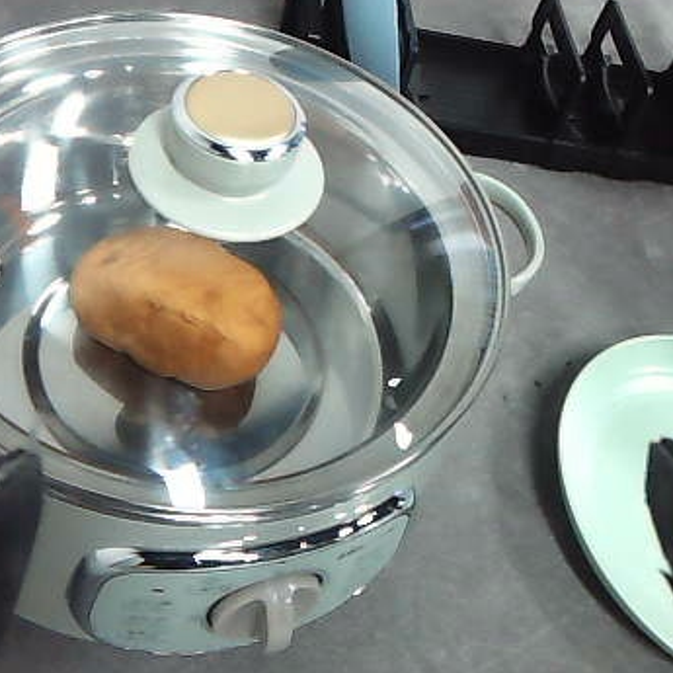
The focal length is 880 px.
Between the knob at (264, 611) and the lid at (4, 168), which is wider in real life? -> lid
Which side of the image would the lid move toward on its way to the knob, the left or the right? -> right
The potato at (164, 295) stays put; if you carried the lid there, would you move it right or left across the image? -> right
If the knob were slid to the potato, which way would it move in the image, down or up? -> up
To drag the potato across to the lid, does it go up or down in the image? -> up
